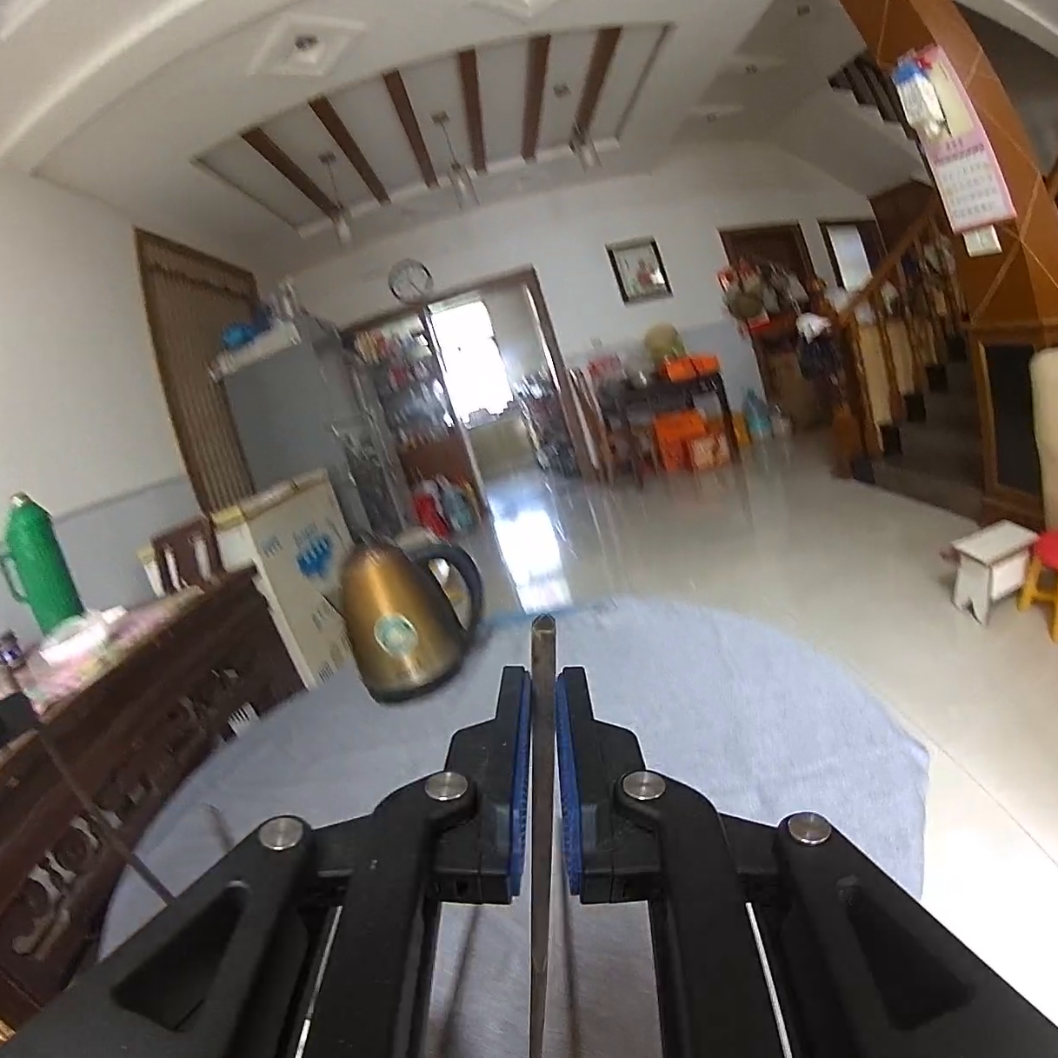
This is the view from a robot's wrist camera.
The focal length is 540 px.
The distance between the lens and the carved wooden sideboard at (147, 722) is 59.2 cm.
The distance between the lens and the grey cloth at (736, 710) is 49.9 cm.
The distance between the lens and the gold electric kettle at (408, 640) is 68.9 cm.
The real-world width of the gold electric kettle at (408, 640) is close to 19.8 cm.
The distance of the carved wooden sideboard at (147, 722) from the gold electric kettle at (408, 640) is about 42.6 cm.
